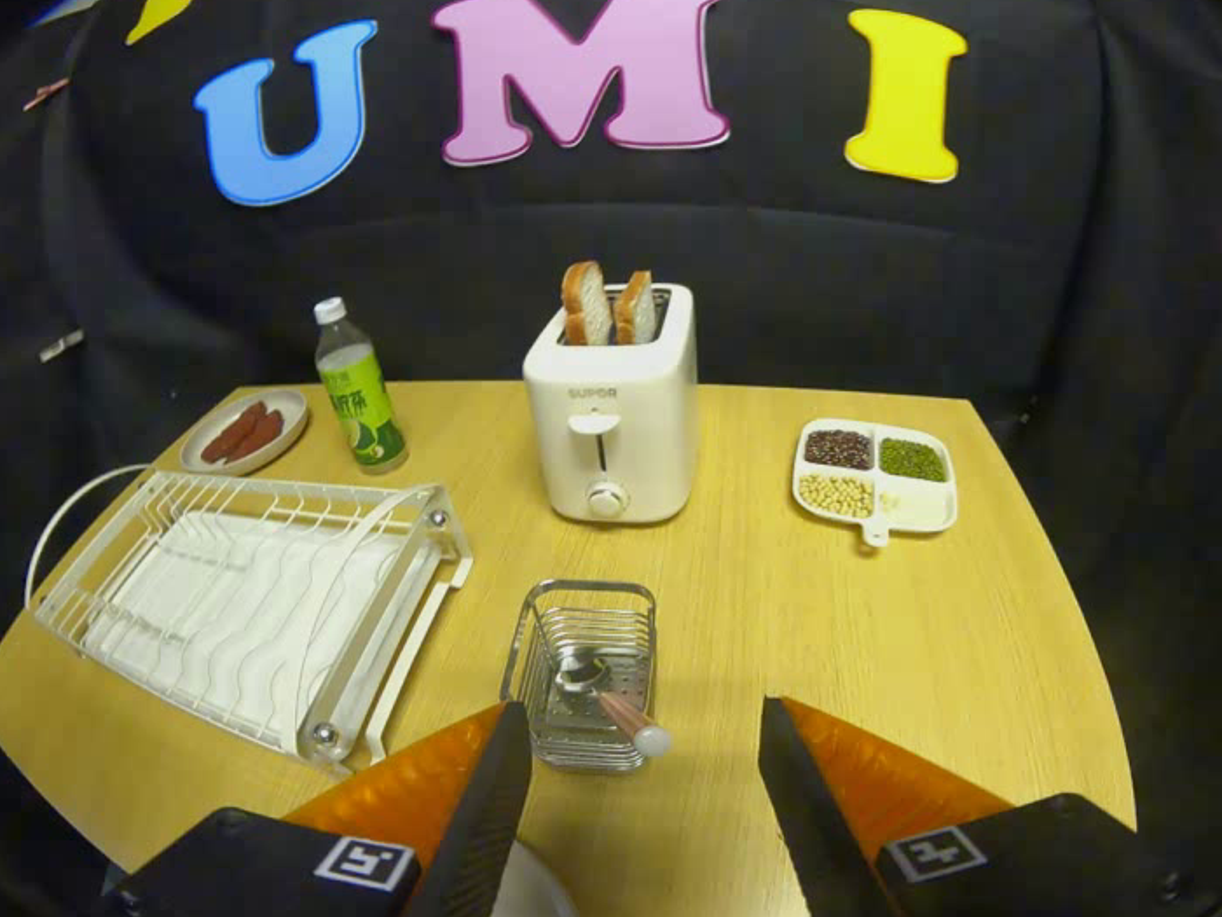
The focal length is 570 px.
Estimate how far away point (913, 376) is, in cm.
77.3
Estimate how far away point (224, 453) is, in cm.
58.1
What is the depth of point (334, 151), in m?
0.538
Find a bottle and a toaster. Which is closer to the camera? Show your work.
Bottle: at (344, 346), depth ~ 47.1 cm
Toaster: at (608, 390), depth ~ 38.9 cm
Depths: 38.9 < 47.1
Closer: toaster
